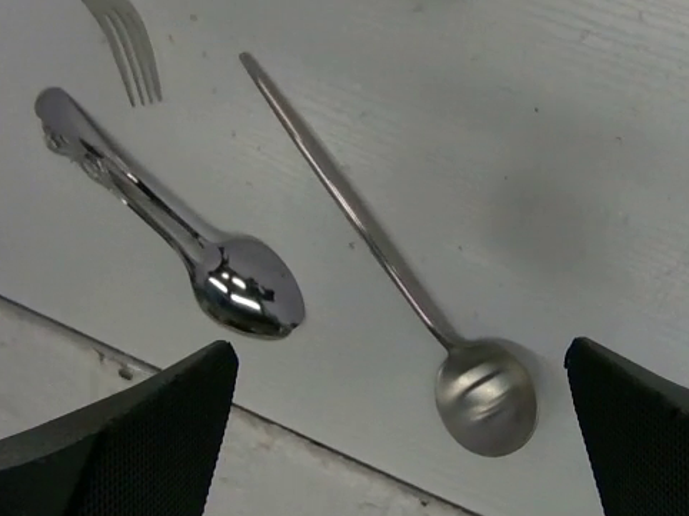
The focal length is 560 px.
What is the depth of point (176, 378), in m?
0.11
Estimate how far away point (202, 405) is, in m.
0.12
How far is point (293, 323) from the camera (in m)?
0.28
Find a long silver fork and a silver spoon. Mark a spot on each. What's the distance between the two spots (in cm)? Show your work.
Long silver fork: at (117, 17), depth ~ 25.4 cm
Silver spoon: at (245, 288), depth ~ 27.8 cm
Difference in the image plane ~ 13.4 cm
Depth difference = 27.8 - 25.4 = 2.4 cm
Distance = sqrt(difference in the image plane**2 + depth difference**2) = sqrt(13.4**2 + 2.4**2) = 13.6 cm
